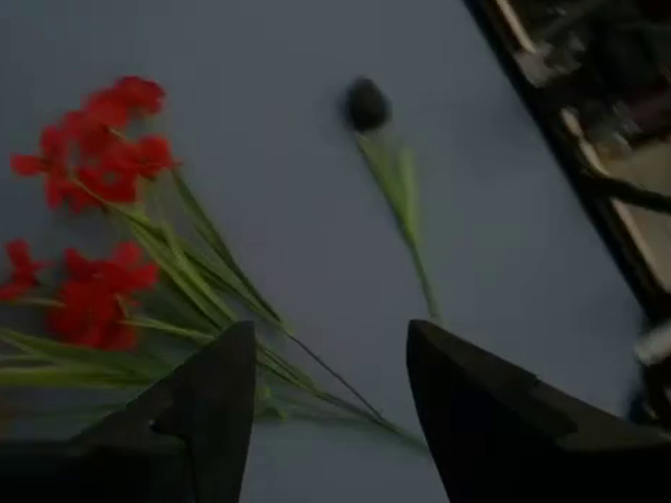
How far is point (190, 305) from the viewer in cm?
26.1

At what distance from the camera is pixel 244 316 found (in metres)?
0.29

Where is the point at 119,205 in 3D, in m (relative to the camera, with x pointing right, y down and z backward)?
(-0.120, -0.026, -0.250)

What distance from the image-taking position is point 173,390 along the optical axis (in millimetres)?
66

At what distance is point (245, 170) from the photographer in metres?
0.33

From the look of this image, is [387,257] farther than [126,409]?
Yes

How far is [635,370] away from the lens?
671mm

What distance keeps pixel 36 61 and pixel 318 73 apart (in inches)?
9.07

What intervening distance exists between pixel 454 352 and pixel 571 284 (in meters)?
0.60

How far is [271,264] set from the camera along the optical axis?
31.7 centimetres

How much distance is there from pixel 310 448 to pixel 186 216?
6.48 inches

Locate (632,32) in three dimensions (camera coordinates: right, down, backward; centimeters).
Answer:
(38.4, -28.4, -64.7)

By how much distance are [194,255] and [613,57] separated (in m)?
0.66

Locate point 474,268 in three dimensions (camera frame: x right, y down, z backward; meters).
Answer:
(0.138, 0.018, -0.484)

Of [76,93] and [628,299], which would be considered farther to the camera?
[628,299]

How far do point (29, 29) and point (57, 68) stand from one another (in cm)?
2.6

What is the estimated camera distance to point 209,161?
12.14 inches

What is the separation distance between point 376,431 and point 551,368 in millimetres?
277

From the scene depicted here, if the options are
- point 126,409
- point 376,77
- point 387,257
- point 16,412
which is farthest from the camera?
point 376,77

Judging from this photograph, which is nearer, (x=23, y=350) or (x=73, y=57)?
(x=23, y=350)

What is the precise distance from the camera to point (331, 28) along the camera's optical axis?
45.1cm

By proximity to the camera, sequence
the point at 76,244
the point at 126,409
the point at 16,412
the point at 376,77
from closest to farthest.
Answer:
the point at 126,409
the point at 16,412
the point at 76,244
the point at 376,77

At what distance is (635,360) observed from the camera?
683mm
